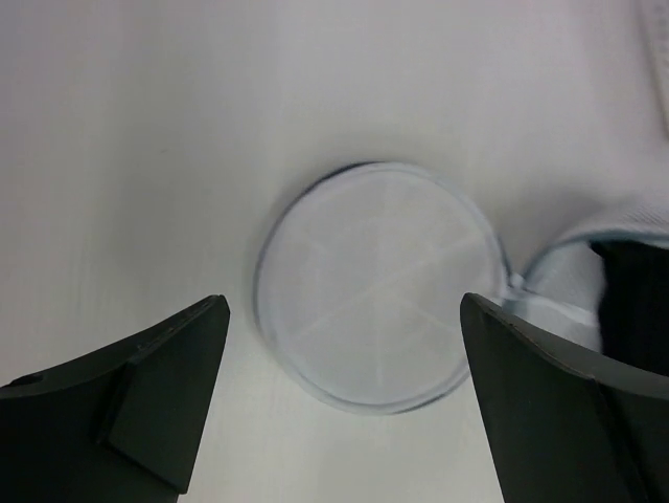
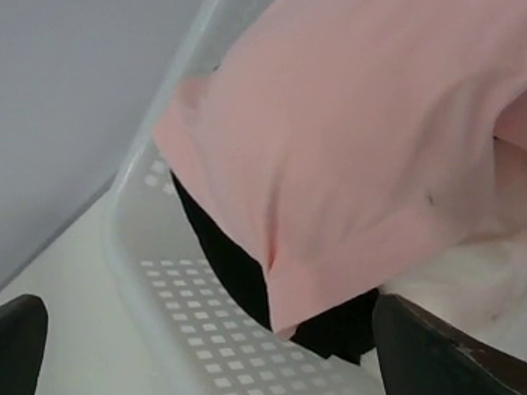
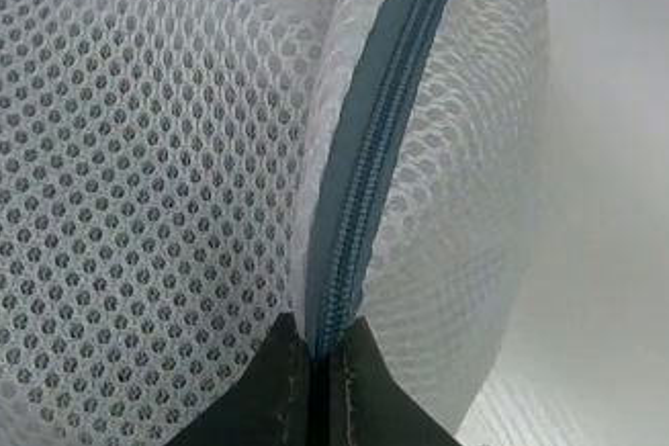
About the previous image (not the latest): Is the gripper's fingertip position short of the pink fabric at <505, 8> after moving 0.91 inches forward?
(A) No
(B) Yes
B
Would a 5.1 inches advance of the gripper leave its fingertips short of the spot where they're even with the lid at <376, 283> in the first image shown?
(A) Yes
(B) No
B
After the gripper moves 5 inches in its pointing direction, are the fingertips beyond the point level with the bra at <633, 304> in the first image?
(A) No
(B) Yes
B
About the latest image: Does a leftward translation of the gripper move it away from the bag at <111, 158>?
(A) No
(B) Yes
A
